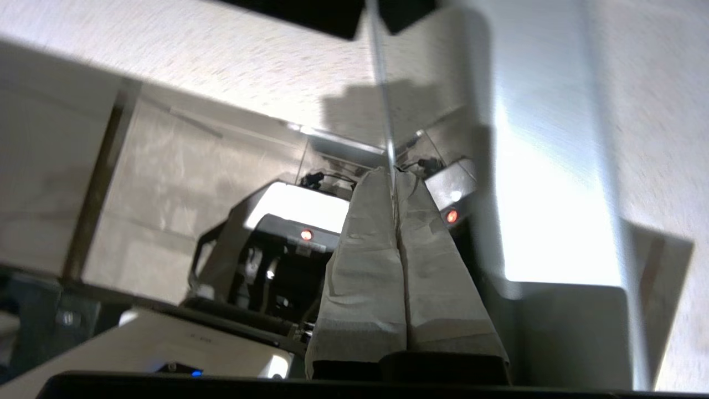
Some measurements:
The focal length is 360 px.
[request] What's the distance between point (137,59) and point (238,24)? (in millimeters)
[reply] 110 millimeters
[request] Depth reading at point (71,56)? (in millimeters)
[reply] 362 millimeters
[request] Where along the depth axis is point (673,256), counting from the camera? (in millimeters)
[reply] 365 millimeters
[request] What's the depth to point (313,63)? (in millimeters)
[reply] 360 millimeters
